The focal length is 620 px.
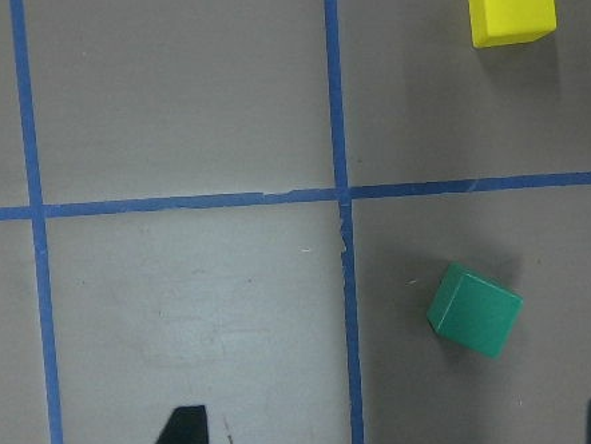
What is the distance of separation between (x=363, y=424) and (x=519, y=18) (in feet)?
1.094

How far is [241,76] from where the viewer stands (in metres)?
0.479

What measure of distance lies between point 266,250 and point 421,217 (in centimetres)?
12.5

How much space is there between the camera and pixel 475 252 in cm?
48.4

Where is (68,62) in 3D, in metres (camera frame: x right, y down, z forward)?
(-0.173, -0.123, 0.484)

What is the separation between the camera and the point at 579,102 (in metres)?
0.467

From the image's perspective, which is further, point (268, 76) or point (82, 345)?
point (82, 345)

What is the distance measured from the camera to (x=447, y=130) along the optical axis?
1.558 feet

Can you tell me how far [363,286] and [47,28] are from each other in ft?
1.028

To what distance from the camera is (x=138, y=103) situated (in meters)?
0.485

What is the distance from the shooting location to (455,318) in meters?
0.442

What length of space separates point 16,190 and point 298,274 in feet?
0.746

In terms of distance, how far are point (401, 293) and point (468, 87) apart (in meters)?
0.170

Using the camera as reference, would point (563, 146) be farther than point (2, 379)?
No

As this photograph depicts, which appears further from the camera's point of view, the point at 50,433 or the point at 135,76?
the point at 50,433

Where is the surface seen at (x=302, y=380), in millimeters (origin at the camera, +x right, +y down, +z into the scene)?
(6, 126, 502)

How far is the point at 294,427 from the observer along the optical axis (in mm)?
507

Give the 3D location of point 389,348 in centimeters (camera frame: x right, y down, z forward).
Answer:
(7.5, 10.1, 49.6)

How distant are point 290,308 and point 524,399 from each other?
0.666 feet

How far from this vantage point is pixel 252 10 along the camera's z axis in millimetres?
472

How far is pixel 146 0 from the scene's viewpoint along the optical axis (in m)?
0.476
